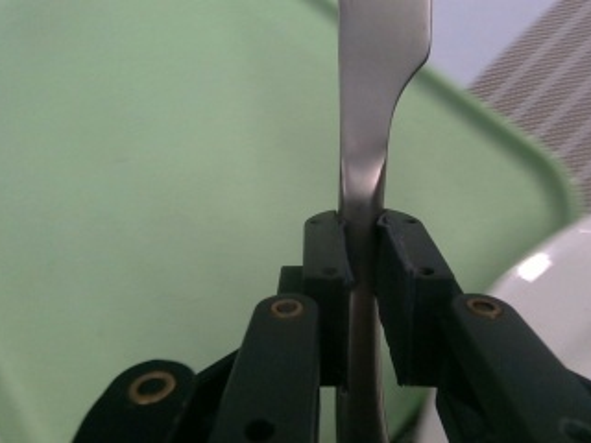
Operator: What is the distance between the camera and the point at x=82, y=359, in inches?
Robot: 8.1 in
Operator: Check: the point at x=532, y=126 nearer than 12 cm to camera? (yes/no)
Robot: No
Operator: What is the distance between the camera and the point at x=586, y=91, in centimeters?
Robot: 16.9 cm
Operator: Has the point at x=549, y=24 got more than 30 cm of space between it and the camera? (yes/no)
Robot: No
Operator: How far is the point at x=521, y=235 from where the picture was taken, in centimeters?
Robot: 16.1 cm
